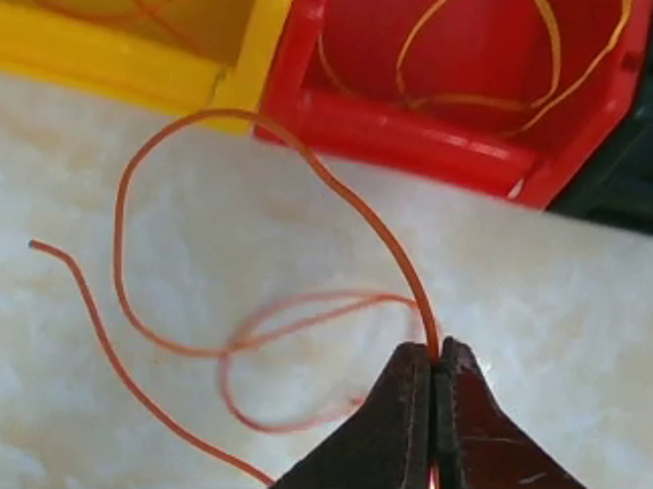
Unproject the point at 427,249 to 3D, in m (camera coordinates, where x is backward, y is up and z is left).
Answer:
(-0.341, -0.002, -0.044)

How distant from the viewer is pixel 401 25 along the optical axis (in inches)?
12.79

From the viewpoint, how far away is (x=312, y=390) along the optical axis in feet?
1.11

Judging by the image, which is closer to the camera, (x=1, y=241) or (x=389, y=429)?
(x=389, y=429)

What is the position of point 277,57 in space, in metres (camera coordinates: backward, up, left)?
(-0.262, 0.061, 0.015)

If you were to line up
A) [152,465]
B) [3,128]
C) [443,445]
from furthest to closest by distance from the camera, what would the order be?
[152,465] > [3,128] > [443,445]

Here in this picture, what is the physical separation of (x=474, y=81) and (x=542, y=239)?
0.08 m

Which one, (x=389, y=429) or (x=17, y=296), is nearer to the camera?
(x=389, y=429)

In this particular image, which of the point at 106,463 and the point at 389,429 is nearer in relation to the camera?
the point at 389,429

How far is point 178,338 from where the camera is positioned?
0.33 metres

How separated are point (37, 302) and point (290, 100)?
12.8cm

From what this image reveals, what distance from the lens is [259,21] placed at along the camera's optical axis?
0.25 metres

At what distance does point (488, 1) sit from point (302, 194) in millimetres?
113

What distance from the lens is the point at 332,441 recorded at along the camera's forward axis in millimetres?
97

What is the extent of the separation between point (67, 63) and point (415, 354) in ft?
0.63

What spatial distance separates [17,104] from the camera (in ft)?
1.02

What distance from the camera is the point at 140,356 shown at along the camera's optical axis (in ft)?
1.07

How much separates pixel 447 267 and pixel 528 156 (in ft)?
0.22

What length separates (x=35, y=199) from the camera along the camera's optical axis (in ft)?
1.03

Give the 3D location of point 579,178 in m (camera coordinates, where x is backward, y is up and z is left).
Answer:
(-0.298, 0.026, -0.098)

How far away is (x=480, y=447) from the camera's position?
0.09 metres

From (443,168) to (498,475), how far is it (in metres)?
0.23

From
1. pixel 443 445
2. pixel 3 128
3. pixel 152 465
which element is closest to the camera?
pixel 443 445
